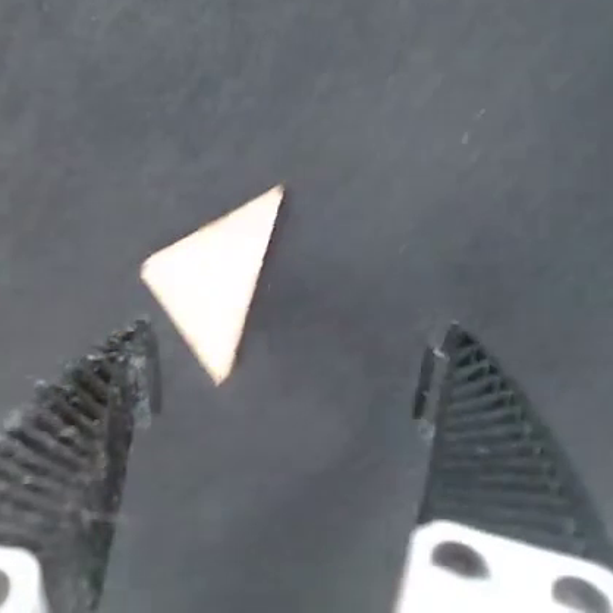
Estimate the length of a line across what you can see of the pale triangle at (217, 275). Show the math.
Real span ≈ 2.7 cm
Endpoints: (152, 256), (256, 287)
Span in pixels = √((256 - 152)² + (287 - 256)²) = 109 px
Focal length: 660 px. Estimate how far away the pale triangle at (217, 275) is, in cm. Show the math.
Distance from the camera = focal length × real span / span in pixels = 660 × 2.7 / 109 = 16.3 cm
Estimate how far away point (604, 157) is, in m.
0.165
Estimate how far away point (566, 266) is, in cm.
17.4
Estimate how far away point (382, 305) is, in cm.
16.9
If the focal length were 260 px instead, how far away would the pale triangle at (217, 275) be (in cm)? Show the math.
Distance from the camera = focal length × real span / span in pixels = 260 × 2.7 / 109 = 6.4 cm
